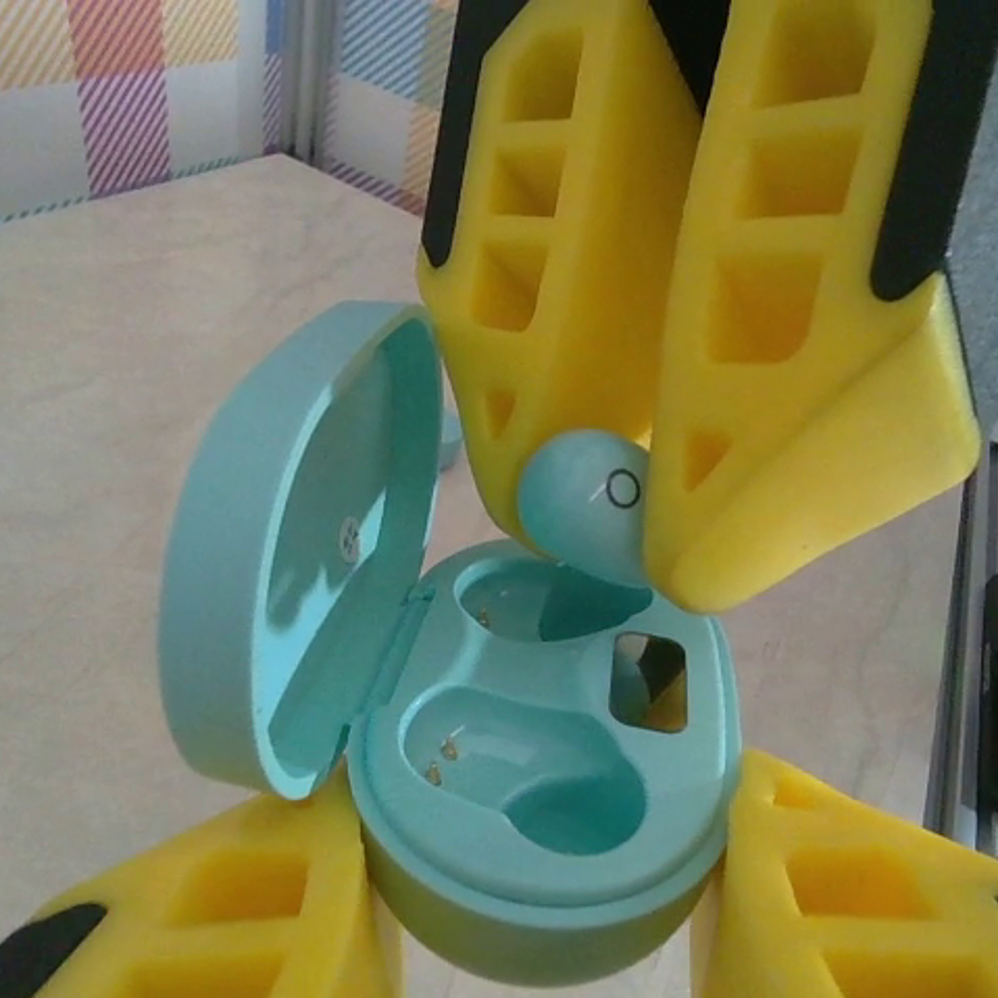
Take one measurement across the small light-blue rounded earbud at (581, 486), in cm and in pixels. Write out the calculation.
Actual size ≈ 1.5 cm
Edge pixels: (581, 430), (583, 571)
Size in the image = √((583 − 581)² + (571 − 430)²) = 141 px
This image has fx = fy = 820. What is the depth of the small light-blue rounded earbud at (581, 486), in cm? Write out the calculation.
Depth = focal length × actual size ÷ size in the image = 820 × 1.5 ÷ 141 = 8.7 cm
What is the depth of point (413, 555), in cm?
10.8
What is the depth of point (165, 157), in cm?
72.7
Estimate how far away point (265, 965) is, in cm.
5.6
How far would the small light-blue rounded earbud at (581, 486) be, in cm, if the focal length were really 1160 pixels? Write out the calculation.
Depth = focal length × actual size ÷ size in the image = 1160 × 1.5 ÷ 141 = 12.3 cm
